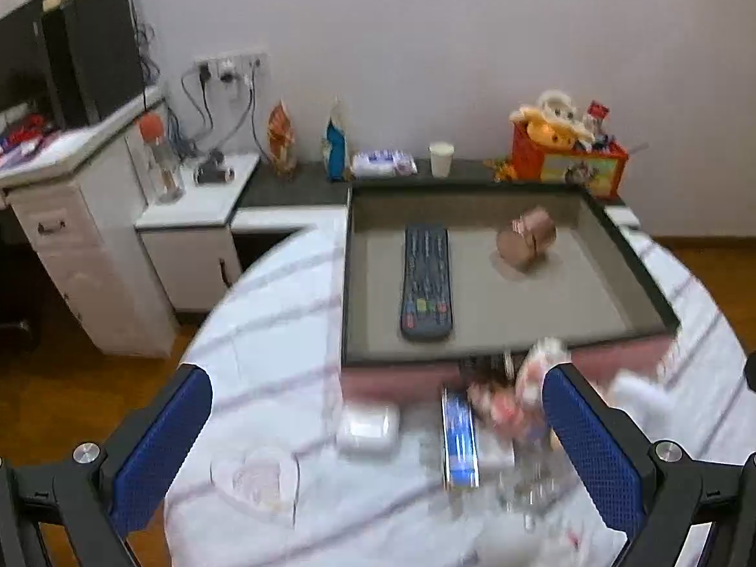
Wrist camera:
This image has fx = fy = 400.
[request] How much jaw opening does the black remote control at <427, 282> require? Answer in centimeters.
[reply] about 5 centimeters
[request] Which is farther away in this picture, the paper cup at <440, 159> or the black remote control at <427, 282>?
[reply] the paper cup
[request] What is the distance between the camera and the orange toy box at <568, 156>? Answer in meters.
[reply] about 1.02 meters
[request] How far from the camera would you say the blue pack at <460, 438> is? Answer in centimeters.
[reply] about 23 centimeters
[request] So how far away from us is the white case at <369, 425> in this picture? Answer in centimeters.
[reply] about 26 centimeters
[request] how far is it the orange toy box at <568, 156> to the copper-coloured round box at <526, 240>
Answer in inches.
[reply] about 32 inches
